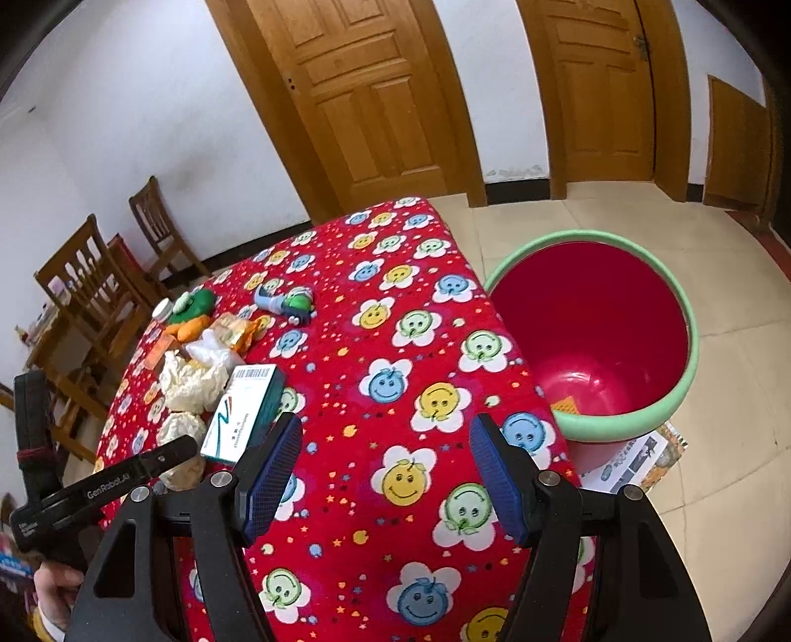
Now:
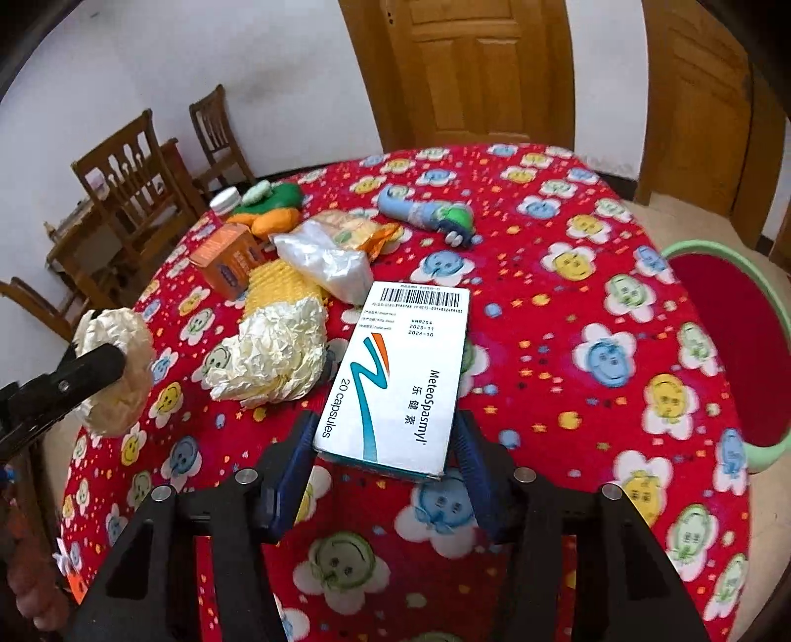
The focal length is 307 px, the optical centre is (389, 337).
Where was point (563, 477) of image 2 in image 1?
[343, 468]
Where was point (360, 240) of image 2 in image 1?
[236, 336]
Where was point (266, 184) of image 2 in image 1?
[186, 295]
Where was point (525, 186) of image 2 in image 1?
[362, 252]
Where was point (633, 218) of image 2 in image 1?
[449, 248]
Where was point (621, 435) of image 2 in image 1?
[389, 436]
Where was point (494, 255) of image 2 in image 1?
[321, 324]
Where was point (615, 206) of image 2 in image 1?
[433, 244]
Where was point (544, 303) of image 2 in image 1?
[344, 354]
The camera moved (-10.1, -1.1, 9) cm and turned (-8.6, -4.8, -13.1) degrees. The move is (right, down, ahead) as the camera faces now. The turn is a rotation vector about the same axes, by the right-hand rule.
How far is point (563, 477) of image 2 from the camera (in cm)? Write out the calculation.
Match in image 1: (343, 468)
Lens distortion: too large to triangulate
Estimated depth ≈ 10.4 cm
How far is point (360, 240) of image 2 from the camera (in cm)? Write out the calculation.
Match in image 1: (236, 336)
Lens distortion: too large to triangulate
Estimated depth ≈ 20.1 cm
